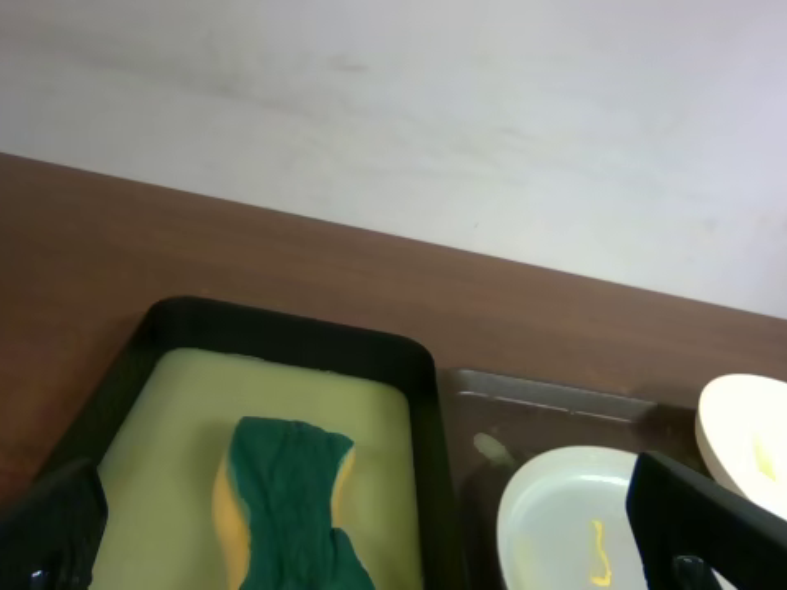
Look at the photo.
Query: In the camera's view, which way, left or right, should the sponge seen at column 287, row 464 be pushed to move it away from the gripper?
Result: left
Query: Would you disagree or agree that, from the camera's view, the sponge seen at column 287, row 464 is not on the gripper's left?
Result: disagree
